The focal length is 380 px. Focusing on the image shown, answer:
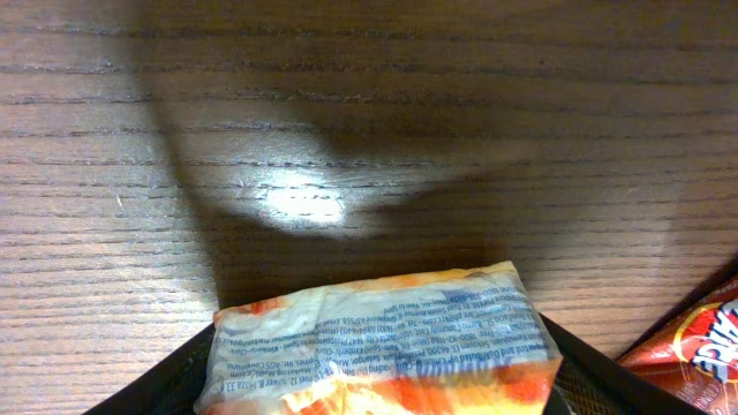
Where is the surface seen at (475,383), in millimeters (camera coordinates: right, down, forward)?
(20, 33, 68)

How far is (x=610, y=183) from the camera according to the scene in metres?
0.081

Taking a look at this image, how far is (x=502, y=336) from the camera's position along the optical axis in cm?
7.2

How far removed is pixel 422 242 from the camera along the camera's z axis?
0.285 ft

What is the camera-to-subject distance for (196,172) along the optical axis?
0.073 meters

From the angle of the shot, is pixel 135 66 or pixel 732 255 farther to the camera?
pixel 732 255

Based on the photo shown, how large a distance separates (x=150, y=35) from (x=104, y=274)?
0.057 m

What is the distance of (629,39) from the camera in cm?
6.4

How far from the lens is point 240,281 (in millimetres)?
90

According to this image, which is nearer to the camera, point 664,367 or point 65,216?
point 65,216

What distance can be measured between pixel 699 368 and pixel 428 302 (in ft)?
0.282

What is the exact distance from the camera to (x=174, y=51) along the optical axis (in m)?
0.060

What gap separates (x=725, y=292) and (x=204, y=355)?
0.127 m

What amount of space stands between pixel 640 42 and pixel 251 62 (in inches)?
2.65

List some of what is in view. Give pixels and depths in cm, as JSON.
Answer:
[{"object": "packet", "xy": [381, 339], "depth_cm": 7.4}]

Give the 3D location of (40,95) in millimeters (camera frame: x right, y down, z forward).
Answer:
(-55, -19, 63)

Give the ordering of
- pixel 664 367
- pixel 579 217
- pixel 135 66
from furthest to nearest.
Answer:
pixel 664 367 > pixel 579 217 > pixel 135 66

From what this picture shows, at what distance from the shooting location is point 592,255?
93 mm
